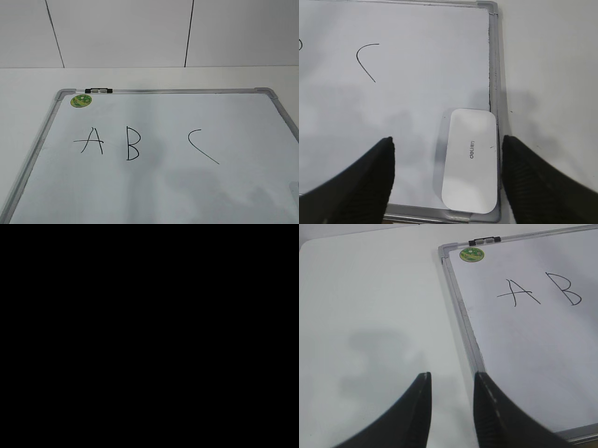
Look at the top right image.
true width of the eraser at column 470, row 159 - 0.06 metres
real length of the eraser at column 470, row 159 - 0.13 metres
distance camera to the eraser at column 470, row 159 - 0.27 metres
